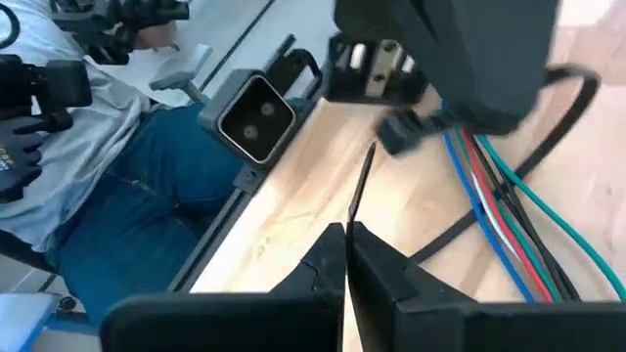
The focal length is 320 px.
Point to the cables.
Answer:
[489,196]

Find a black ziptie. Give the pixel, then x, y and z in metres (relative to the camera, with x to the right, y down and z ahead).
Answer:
[568,117], at (0.112, -0.027, 0.138)

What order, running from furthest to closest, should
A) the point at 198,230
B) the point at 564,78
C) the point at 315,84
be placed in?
the point at 198,230, the point at 315,84, the point at 564,78

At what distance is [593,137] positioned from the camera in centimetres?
13.0

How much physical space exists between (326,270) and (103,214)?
1.887 ft

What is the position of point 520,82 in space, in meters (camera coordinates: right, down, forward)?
(0.044, -0.021, 0.067)

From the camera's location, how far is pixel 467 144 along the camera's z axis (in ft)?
0.51

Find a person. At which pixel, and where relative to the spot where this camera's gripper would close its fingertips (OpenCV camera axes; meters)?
(98, 148), offset (-0.383, -0.072, 0.431)

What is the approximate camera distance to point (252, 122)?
0.641 feet

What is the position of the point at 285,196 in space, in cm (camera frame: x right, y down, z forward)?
(-1.9, 1.1, 20.2)

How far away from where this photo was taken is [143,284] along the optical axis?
0.44 meters

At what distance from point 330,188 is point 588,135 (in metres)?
0.12

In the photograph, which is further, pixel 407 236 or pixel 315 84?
pixel 315 84

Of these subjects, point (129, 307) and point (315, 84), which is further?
point (315, 84)

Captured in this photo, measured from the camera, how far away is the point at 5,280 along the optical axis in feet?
4.72

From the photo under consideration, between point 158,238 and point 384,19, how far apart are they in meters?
0.47

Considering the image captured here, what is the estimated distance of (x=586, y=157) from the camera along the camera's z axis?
128 mm

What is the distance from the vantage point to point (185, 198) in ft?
1.64

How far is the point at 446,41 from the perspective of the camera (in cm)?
7.2

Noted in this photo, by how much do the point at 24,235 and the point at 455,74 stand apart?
69.2cm
